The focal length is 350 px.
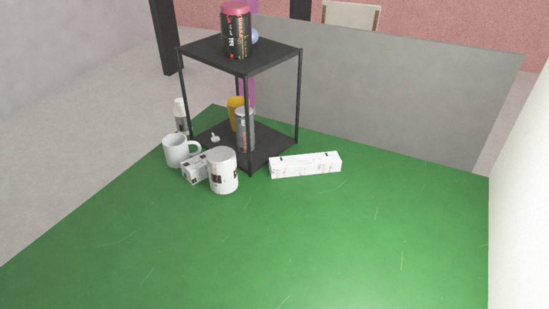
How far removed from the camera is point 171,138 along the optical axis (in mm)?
1000

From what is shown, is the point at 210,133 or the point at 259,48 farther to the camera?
the point at 210,133

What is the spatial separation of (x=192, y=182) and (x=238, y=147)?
0.177 m

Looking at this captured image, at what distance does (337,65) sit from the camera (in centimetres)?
134.9

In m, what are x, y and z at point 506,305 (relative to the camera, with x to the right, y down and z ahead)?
(0.391, 0.255, 0.583)

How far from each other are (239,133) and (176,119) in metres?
0.235

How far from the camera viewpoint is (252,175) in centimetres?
96.2

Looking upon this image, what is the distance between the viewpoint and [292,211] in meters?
0.861

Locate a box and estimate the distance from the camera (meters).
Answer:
(195, 168), 0.919 meters

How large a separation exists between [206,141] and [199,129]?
97mm

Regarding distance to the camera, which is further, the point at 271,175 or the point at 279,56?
the point at 271,175

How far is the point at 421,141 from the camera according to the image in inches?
53.78

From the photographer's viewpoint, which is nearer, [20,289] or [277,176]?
[20,289]

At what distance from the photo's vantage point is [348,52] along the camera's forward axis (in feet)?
4.264

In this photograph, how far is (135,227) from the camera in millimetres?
817

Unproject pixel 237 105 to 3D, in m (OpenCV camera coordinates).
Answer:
(-0.119, -0.157, 1.112)

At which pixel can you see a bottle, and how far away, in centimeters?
(181, 116), 107.6 centimeters

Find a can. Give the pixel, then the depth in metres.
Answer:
(242, 129), 0.971 metres

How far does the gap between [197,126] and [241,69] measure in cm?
41.8

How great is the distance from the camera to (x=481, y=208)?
869mm
